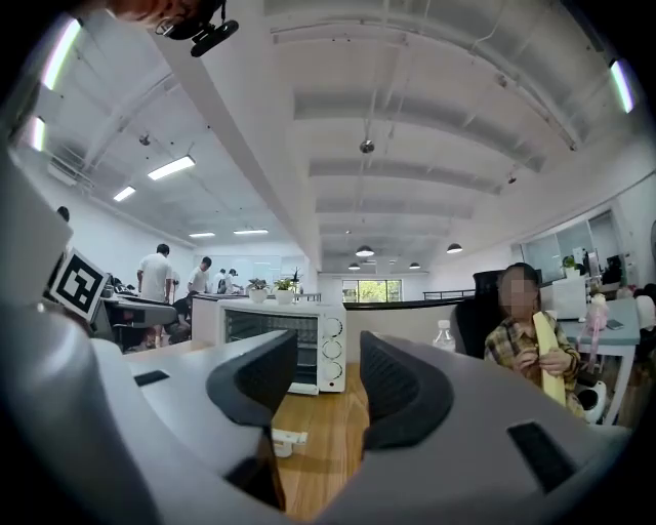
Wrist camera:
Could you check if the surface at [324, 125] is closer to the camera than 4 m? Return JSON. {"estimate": true}
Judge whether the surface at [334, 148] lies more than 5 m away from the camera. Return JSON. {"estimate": false}
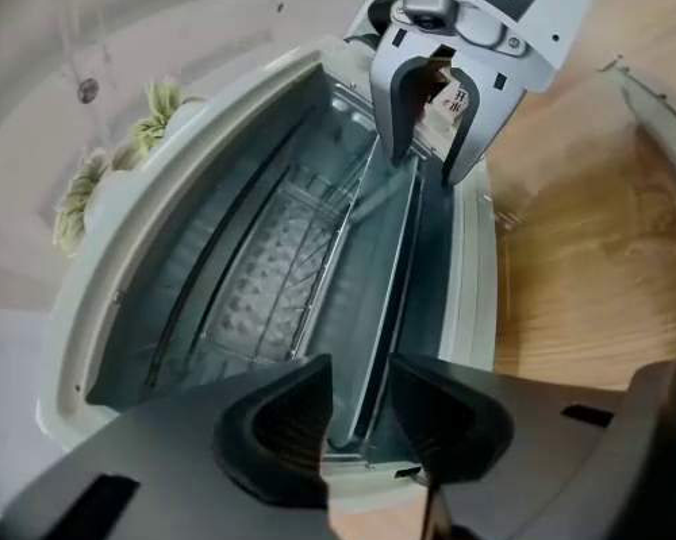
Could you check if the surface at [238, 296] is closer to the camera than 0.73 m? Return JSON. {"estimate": true}
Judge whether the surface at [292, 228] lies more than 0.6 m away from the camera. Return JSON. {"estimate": false}
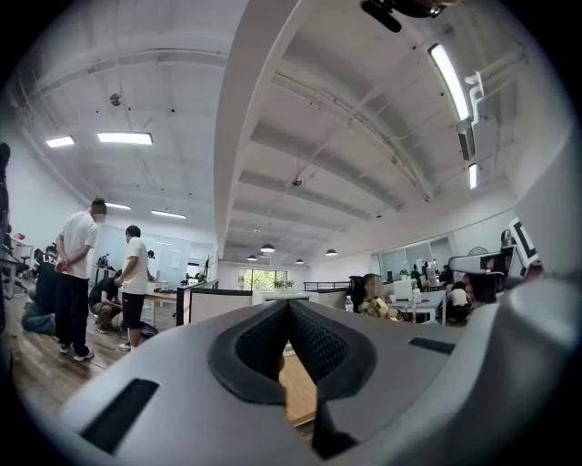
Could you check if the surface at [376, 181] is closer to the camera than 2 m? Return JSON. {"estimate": false}
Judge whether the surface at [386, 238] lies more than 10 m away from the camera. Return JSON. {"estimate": false}
